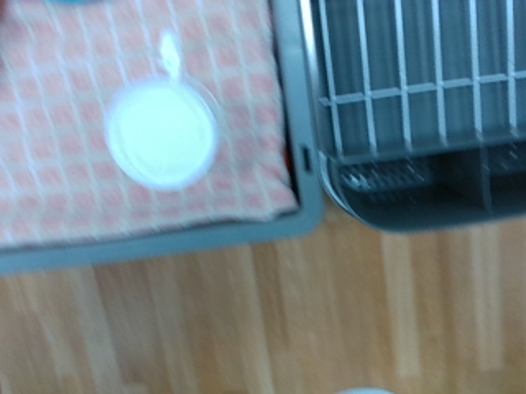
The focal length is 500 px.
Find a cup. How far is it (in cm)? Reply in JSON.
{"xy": [161, 132], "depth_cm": 31.5}
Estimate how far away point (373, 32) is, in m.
0.432
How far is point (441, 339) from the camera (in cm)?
54.1
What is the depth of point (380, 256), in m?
0.518
